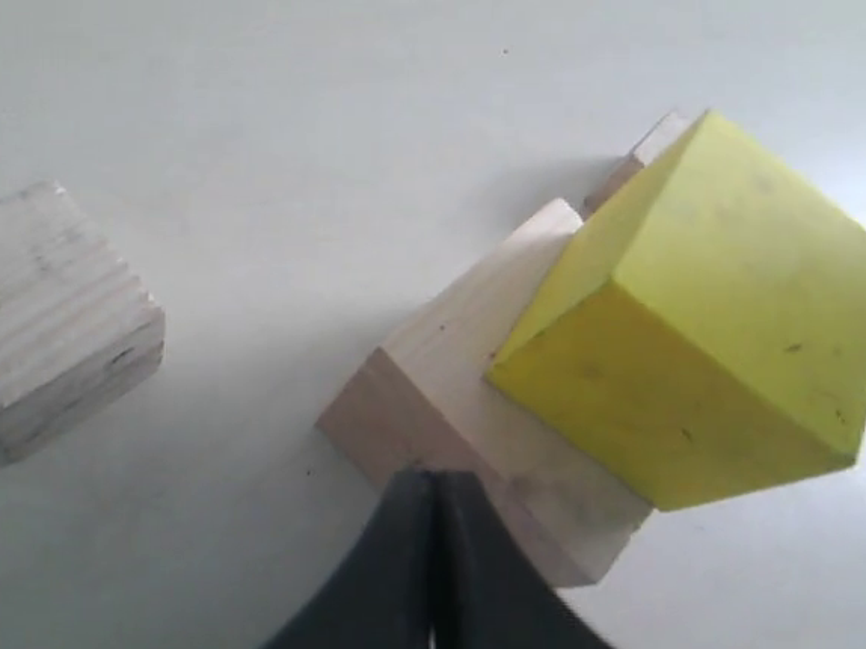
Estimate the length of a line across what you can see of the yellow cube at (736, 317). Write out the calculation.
Actual size ~ 8.0 cm
Edges: (619, 476), (825, 199)
Apparent size = sqrt((825 - 619)**2 + (476 - 199)**2) = 345 px
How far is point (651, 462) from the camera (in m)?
0.177
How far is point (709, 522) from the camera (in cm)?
29.4
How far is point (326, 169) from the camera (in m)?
0.292
